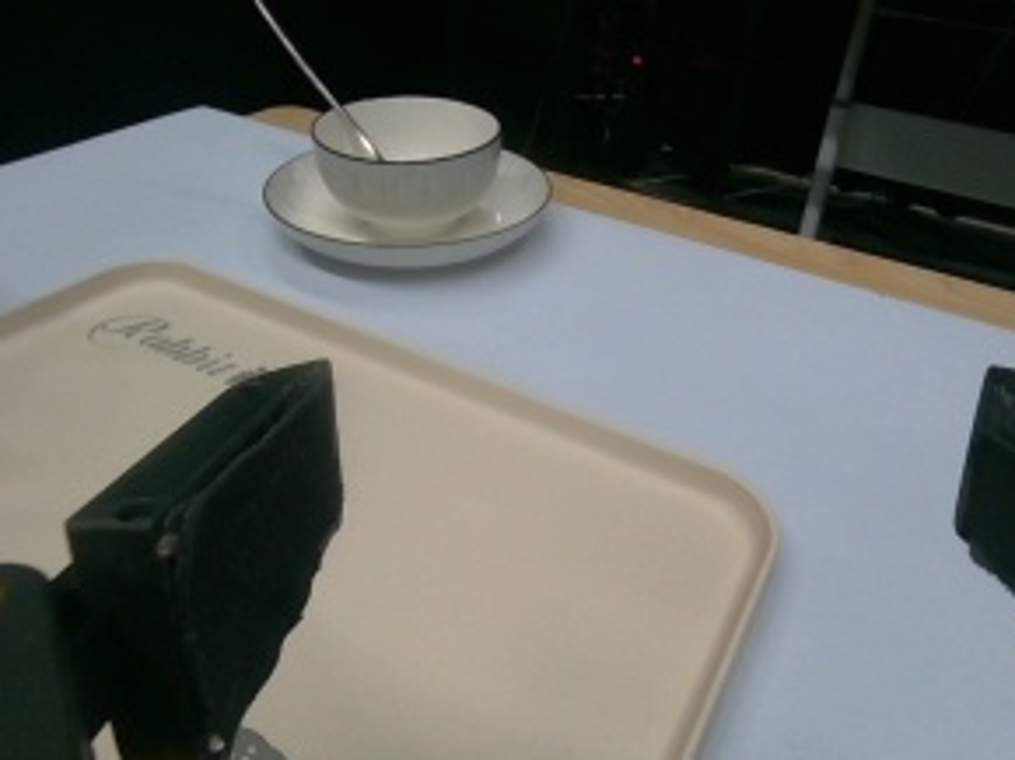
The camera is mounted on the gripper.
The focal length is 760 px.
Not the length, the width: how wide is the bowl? ~102 mm
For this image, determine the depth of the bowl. ~430 mm
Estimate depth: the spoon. ~493 mm
